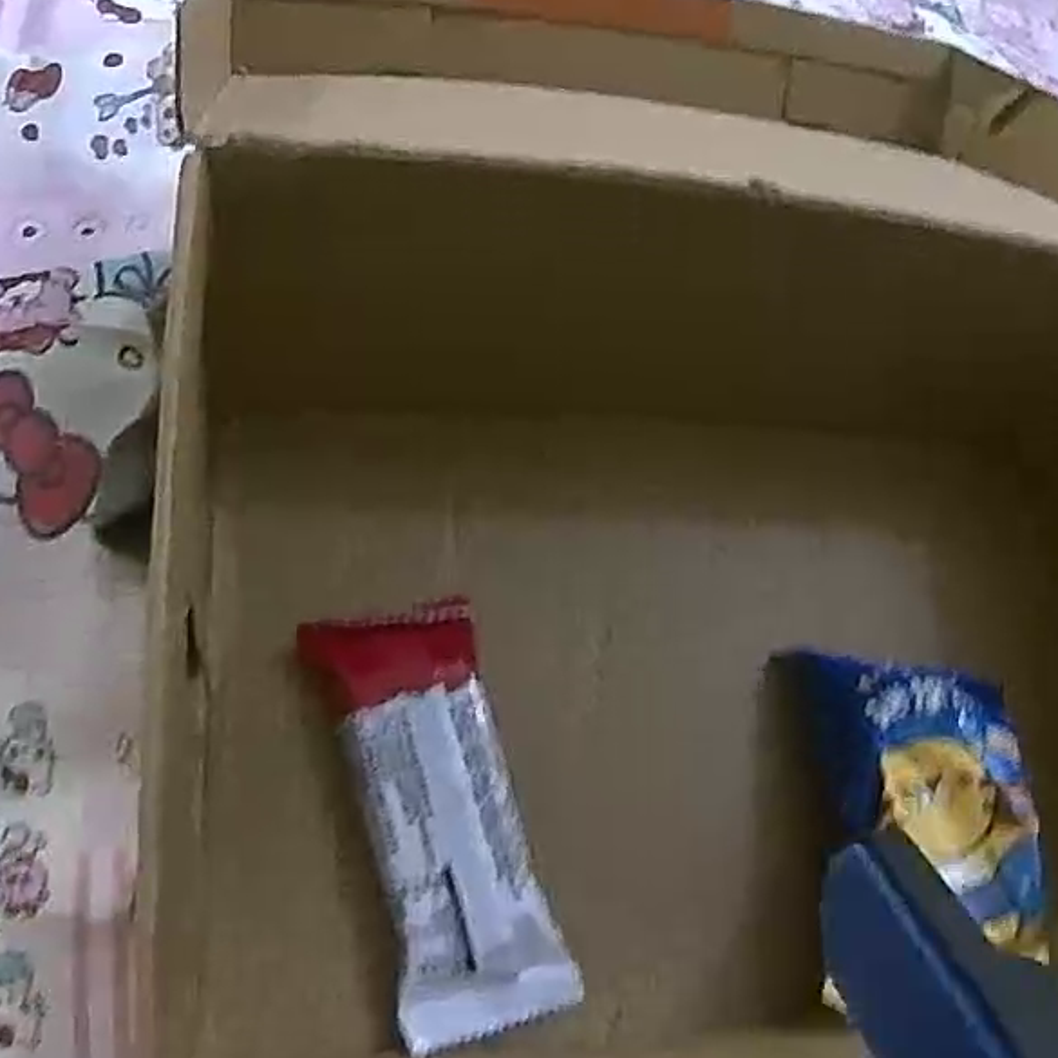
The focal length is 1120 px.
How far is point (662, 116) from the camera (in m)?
0.303
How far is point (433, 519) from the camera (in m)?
0.300
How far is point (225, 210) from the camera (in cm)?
23.0
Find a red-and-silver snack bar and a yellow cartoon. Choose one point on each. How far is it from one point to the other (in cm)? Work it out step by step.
Red-and-silver snack bar: at (449, 827), depth ≈ 25.4 cm
Yellow cartoon: at (946, 773), depth ≈ 25.0 cm
Gap across the image ≈ 12.6 cm
Depth gap = 25.4 − 25.0 = 0.4 cm
Total distance = √(gap across the image² + depth gap²) = √(12.6² + 0.4²) = 12.6 cm
